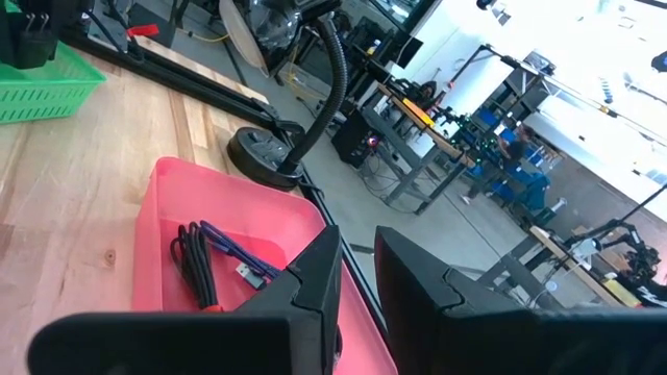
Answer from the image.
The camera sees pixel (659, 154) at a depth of 3.83 meters.
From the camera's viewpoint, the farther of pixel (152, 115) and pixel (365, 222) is pixel (365, 222).
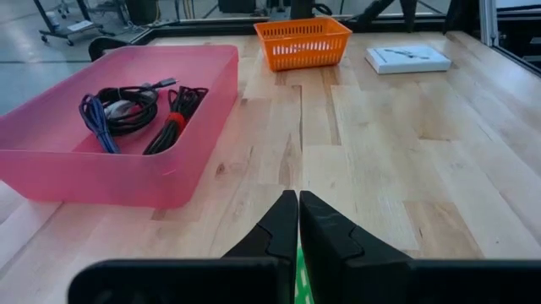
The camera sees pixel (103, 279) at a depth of 0.03 meters.
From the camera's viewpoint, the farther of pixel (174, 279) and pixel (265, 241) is pixel (265, 241).
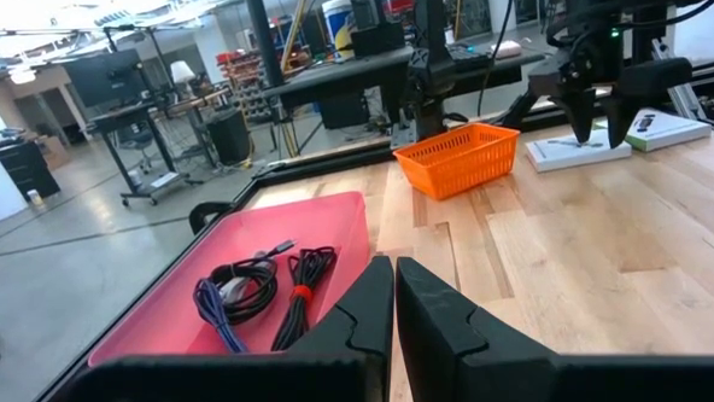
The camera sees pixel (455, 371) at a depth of 0.06 meters.
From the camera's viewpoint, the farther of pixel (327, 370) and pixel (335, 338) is pixel (335, 338).
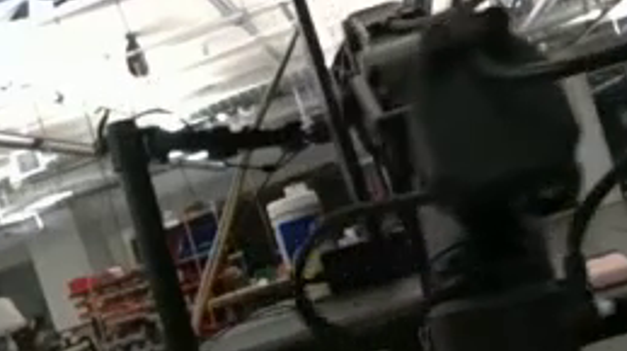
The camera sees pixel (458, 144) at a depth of 0.31 meters.
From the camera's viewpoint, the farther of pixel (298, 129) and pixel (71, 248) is pixel (71, 248).
